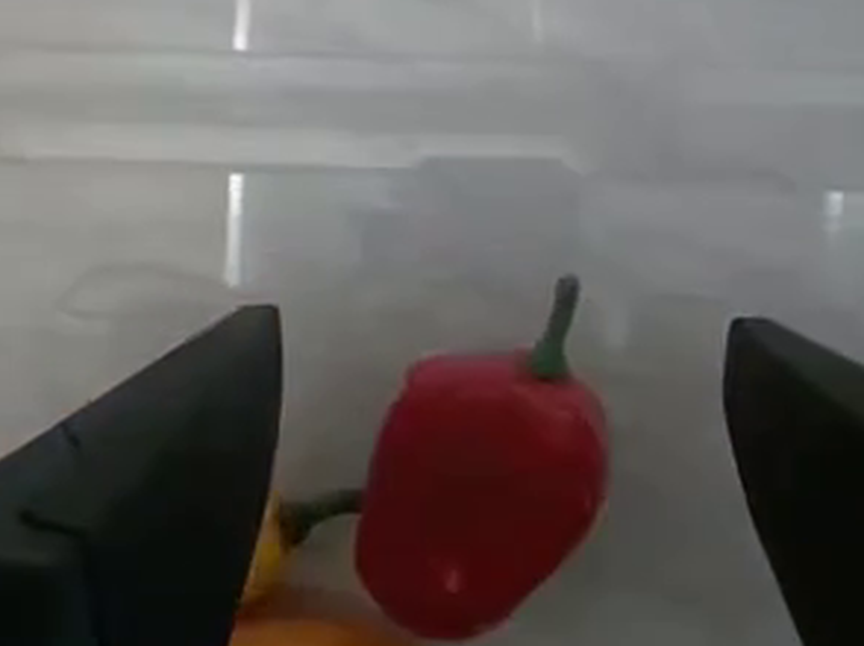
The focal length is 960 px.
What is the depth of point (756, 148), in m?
0.139
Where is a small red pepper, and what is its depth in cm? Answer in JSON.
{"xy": [489, 471], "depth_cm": 11.8}
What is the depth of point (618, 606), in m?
0.135
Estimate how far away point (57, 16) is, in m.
0.144
